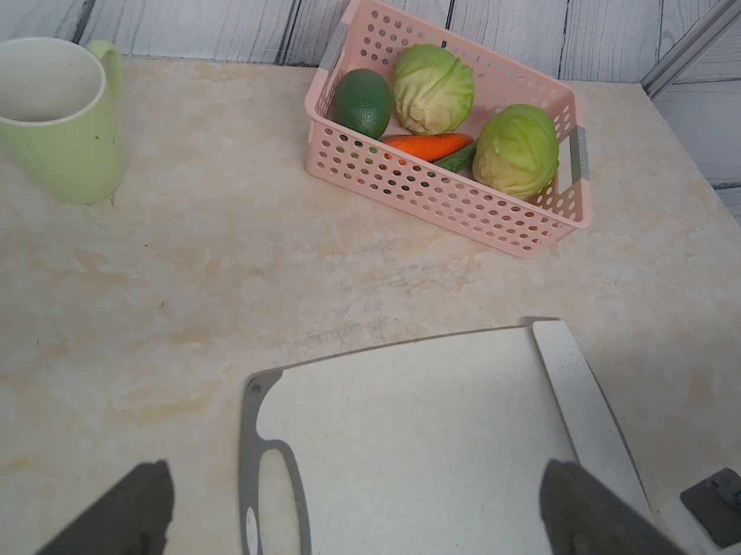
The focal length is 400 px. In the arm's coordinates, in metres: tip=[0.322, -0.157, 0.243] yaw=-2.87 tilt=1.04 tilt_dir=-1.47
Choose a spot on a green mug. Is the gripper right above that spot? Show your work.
Green mug: at (59, 147)
Going straight down, the gripper lands at: (260, 490)
Gap right in the image ~ -0.164 m
Gap up in the image ~ 0.192 m
Image right, in the arm's axes = (cos(yaw), sin(yaw)) = (cos(-2.87), sin(-2.87)) = (-0.963, -0.268)
Image up, in the arm's axes = (-sin(yaw), cos(yaw)) = (0.268, -0.963)
Move = gap right * image right + gap up * image up = -0.164 * (-0.963, -0.268) + 0.192 * (0.268, -0.963) = (0.209, -0.141) m
Goal = tip + move = (0.322, -0.157) + (0.209, -0.141) = (0.531, -0.298) m
Distance to move = sqrt(0.209**2 + (-0.141)**2) = 0.252 m
Lined up (within 0.02 m)? 0.252 >= 0.02, so no
